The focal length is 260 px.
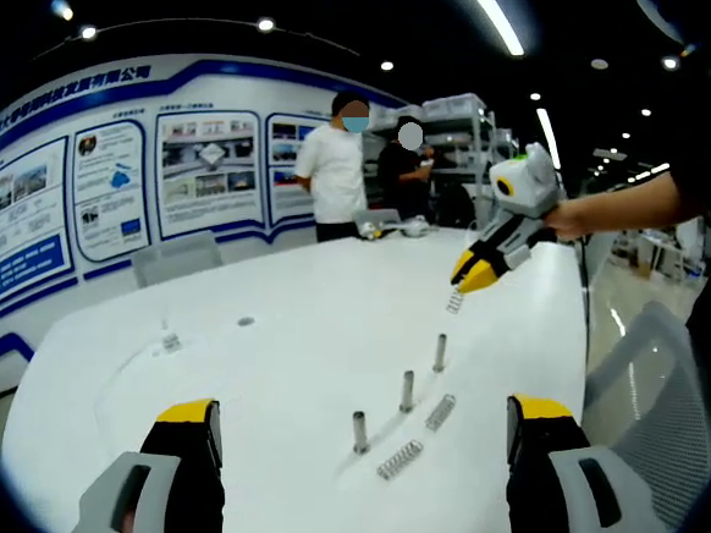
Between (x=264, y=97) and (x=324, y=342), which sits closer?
(x=324, y=342)

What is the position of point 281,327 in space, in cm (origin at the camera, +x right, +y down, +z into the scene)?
(-14.7, 11.8, 48.8)

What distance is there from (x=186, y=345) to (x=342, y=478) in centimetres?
39.1

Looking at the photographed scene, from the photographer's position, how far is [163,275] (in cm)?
83.7

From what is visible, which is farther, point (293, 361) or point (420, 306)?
point (420, 306)

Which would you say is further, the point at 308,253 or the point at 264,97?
the point at 264,97

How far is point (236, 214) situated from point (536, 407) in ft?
7.636

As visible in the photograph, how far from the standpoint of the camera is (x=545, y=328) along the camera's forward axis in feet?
1.342

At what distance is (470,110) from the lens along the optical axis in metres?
1.901

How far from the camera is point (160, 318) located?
516mm

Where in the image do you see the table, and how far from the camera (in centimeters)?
[291,335], 45.6 centimeters

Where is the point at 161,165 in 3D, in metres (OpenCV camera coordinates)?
(-1.505, -0.809, 1.489)

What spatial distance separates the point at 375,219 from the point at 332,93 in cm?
187.3

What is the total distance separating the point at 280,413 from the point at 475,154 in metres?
2.262

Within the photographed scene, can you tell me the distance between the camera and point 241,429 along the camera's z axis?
9.43 inches

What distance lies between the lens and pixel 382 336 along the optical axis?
44.3 centimetres

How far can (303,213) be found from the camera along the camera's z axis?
8.310 ft

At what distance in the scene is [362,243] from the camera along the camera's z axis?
127.9 cm
